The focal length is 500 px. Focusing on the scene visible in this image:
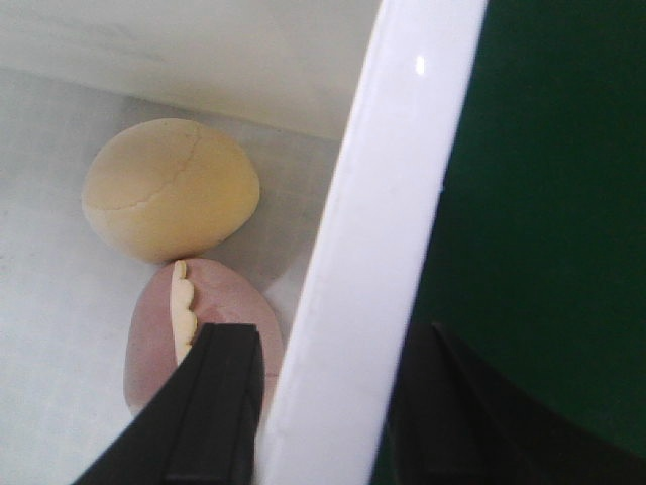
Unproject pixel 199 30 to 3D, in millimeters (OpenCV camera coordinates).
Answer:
(-43, -67, 172)

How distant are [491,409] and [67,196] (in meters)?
0.313

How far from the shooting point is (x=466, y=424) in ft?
0.269

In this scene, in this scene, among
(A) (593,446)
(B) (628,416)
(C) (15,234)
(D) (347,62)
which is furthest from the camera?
(C) (15,234)

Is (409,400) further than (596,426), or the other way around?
(596,426)

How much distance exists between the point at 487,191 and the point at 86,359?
0.853 ft

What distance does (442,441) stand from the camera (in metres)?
0.078

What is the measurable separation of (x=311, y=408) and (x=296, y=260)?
0.215 metres

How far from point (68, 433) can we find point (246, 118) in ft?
0.684

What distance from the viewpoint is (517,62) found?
1.055ft

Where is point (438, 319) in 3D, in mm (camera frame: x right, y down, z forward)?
(67, 55, 303)

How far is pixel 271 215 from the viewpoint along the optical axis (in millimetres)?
297

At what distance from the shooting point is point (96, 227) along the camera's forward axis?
0.842ft

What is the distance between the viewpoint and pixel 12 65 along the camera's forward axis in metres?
0.332

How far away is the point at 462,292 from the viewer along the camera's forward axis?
303 mm

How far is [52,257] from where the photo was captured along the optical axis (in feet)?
1.037

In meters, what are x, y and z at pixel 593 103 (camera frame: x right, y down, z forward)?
(0.160, -0.075, 0.309)

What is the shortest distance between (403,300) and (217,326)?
48 millimetres

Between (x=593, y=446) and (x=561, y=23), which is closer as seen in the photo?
(x=593, y=446)

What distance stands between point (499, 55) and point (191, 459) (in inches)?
12.43

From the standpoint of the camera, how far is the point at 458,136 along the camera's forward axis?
0.320 metres

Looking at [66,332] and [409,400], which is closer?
[409,400]

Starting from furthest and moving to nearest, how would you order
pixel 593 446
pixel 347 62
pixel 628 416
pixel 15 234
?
1. pixel 15 234
2. pixel 628 416
3. pixel 347 62
4. pixel 593 446
